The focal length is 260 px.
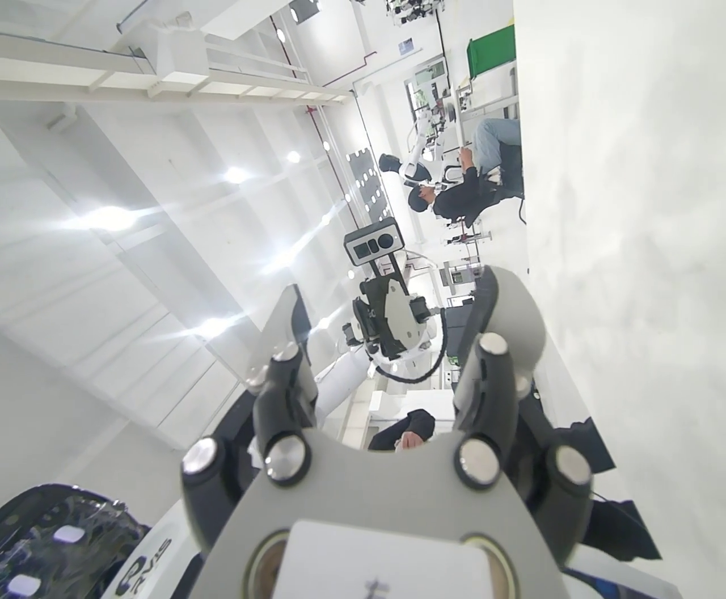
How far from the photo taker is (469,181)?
1971 mm

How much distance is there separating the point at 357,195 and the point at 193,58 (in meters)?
3.901

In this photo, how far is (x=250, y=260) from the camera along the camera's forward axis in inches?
198.89

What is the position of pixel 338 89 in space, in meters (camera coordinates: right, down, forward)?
(-1.115, -4.664, 6.168)

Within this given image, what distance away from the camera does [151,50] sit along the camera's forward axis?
12.111 feet

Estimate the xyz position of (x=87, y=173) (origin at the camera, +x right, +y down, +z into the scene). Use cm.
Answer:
(-434.1, -155.4, 368.7)

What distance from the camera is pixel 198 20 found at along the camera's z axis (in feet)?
11.314

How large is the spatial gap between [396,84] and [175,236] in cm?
556.3

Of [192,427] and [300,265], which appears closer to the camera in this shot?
[192,427]

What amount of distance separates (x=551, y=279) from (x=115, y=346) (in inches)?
210.19

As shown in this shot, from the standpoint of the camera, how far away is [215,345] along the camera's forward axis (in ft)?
15.113

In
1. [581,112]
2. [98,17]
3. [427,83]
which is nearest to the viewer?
[581,112]

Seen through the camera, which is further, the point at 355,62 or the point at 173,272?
the point at 355,62

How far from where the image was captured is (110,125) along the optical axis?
3.785 meters

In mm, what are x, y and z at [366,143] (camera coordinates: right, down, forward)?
(-474, -3525, 6483)

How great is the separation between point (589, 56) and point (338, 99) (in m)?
7.699

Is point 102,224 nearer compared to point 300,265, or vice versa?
point 102,224

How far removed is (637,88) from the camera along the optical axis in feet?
0.459

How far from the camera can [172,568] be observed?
0.979 ft

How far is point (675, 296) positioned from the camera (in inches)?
5.51

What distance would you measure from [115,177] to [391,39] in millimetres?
5731

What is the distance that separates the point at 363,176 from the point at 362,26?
296.2cm

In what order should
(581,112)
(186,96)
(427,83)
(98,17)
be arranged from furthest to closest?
(427,83) > (186,96) > (98,17) > (581,112)
